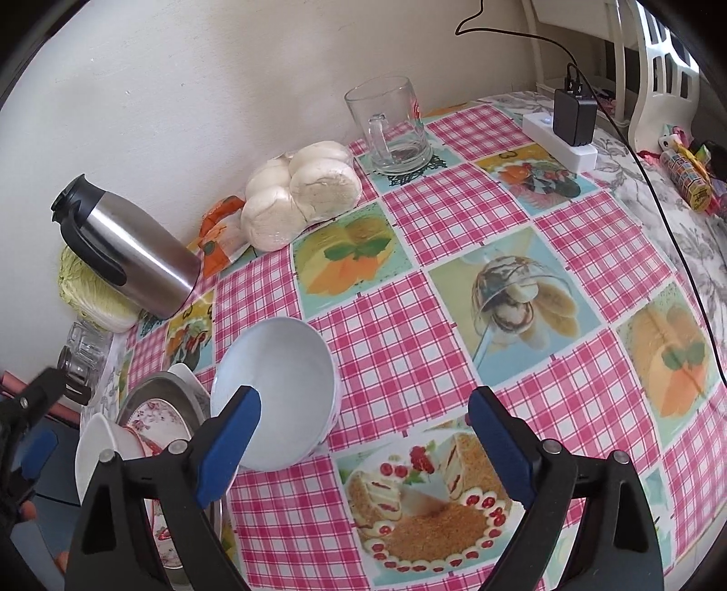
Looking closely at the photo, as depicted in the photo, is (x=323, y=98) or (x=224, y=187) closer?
(x=323, y=98)

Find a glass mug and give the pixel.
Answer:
[391, 127]

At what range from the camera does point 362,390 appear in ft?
0.70

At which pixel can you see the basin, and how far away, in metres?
[150, 396], 0.229 metres

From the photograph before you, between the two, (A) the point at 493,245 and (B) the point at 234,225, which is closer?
(A) the point at 493,245

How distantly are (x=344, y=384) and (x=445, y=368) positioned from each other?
8.2 cm

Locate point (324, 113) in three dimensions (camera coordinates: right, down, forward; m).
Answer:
(-0.065, -0.343, 0.388)

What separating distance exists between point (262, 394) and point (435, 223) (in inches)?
8.88

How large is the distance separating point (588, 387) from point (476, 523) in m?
0.12

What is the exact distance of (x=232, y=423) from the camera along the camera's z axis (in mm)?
85

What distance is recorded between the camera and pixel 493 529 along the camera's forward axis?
5.17 inches

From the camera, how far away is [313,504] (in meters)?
0.18

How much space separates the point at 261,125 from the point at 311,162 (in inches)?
8.53

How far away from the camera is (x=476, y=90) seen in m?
0.38

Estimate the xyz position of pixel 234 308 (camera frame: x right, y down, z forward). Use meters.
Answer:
(-0.155, -0.005, 0.313)

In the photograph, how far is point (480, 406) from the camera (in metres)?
0.10

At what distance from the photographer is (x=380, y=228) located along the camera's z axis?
28.3cm

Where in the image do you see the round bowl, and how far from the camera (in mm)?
(277, 382), 214 mm

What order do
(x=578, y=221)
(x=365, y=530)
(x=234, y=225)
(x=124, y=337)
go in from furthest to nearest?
(x=124, y=337) → (x=234, y=225) → (x=578, y=221) → (x=365, y=530)

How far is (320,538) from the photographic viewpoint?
0.17 m
